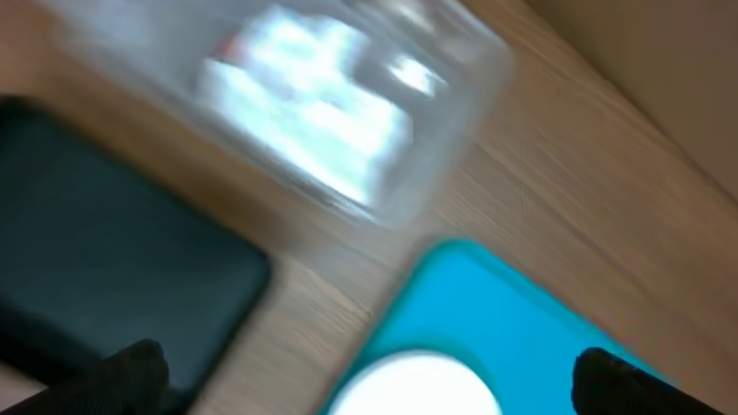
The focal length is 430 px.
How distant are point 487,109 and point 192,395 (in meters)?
0.411

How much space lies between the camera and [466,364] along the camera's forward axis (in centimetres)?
45.2

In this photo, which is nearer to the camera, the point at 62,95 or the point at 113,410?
the point at 113,410

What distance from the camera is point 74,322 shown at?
37.2 centimetres

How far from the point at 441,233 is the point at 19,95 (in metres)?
0.404

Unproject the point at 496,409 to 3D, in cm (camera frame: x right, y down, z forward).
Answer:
(13.9, 21.9, 45.7)

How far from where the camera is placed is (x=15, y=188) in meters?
0.362

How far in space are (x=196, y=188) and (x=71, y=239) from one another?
0.369ft

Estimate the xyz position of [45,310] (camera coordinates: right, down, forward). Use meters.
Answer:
(-0.279, 0.089, 0.367)

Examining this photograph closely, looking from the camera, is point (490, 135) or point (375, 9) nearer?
point (375, 9)

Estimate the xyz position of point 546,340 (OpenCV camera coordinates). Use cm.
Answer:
(20.0, 15.0, 47.4)

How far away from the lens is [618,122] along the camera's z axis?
1.635ft

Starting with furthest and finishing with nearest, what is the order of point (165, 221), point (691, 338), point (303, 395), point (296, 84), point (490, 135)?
point (691, 338) → point (490, 135) → point (303, 395) → point (165, 221) → point (296, 84)

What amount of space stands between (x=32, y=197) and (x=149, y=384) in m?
0.371

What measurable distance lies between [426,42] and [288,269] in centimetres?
26.3

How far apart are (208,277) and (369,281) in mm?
153

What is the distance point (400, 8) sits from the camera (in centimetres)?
40.4

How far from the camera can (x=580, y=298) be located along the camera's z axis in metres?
0.487

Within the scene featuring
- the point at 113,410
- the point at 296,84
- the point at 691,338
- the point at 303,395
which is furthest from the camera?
the point at 691,338

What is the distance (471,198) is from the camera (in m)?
0.458

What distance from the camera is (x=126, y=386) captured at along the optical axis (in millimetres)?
80

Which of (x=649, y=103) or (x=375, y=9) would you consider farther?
(x=649, y=103)

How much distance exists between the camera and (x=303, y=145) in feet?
1.161
